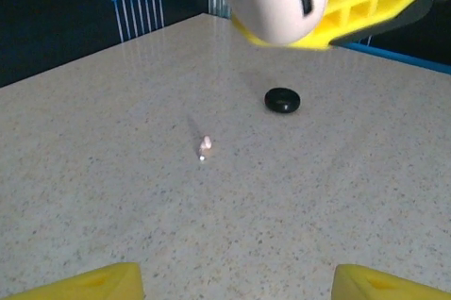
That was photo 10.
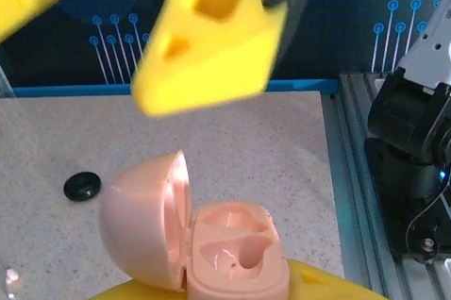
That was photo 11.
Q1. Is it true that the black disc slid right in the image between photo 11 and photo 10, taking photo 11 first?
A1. yes

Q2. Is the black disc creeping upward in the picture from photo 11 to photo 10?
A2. yes

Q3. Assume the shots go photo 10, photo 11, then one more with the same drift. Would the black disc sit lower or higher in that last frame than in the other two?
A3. lower

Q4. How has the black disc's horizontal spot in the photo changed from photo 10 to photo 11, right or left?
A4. left

